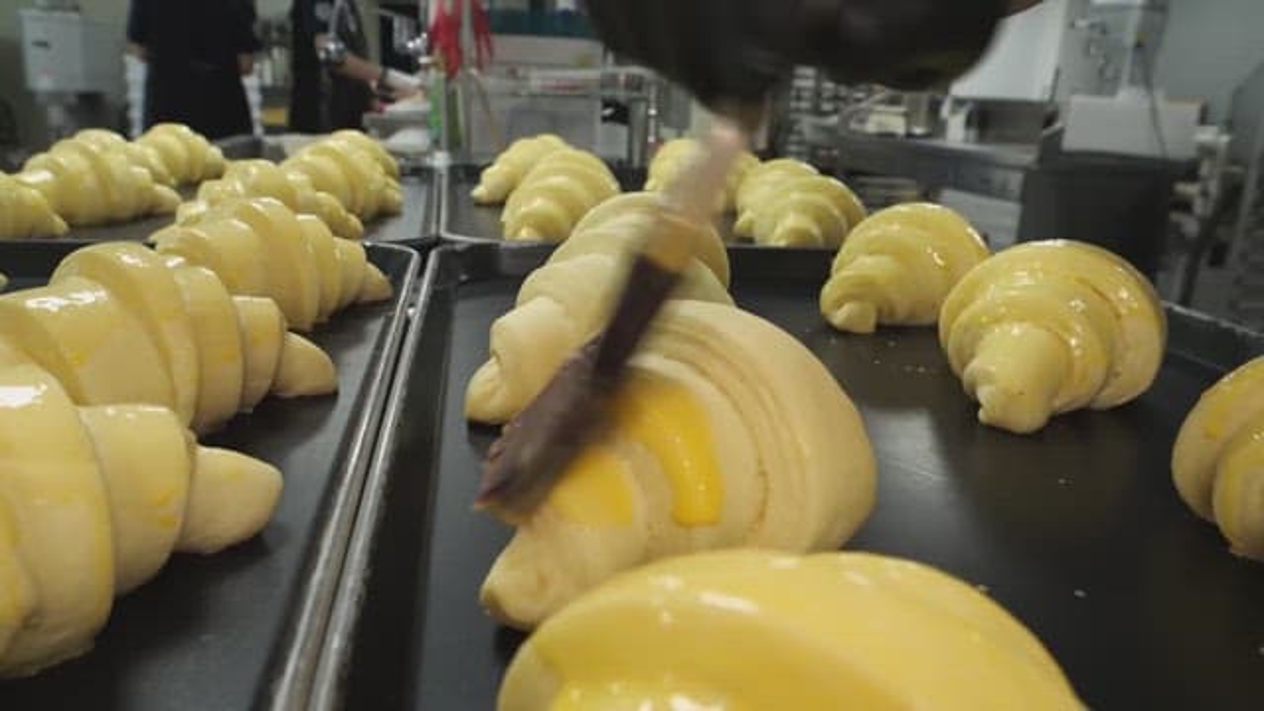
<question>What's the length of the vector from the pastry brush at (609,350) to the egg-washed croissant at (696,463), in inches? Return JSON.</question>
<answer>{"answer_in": 1.8}</answer>
